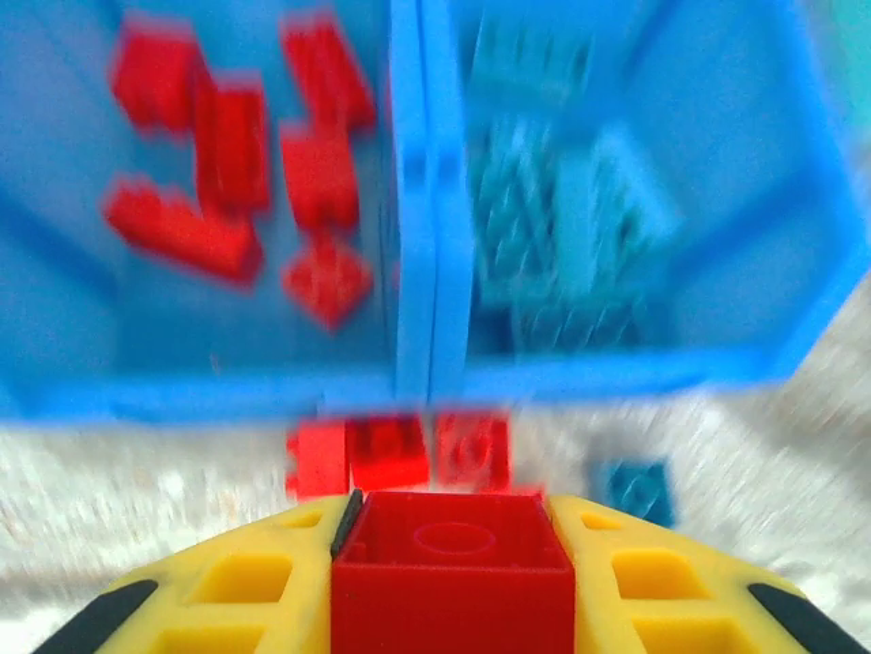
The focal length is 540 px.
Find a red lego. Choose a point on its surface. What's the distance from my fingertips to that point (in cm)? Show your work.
Where the fingertips would meet: pixel (449, 528), depth ≈ 9.3 cm
Red lego: pixel (328, 278), depth ≈ 24.6 cm
Ahead = object depth - fingertip depth = 24.6 - 9.3 = 15.3 cm
Right of the fingertips ≈ -5.3 cm
Down from the fingertips ≈ -5.8 cm
Straight-line distance = √(ahead² + right² + down²) = √(15.3² + (-5.3)² + (-5.8)²) = 17.2 cm
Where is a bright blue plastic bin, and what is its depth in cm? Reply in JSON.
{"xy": [712, 85], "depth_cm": 24.3}
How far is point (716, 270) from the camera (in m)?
0.245
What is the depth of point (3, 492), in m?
0.226
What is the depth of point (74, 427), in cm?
23.6
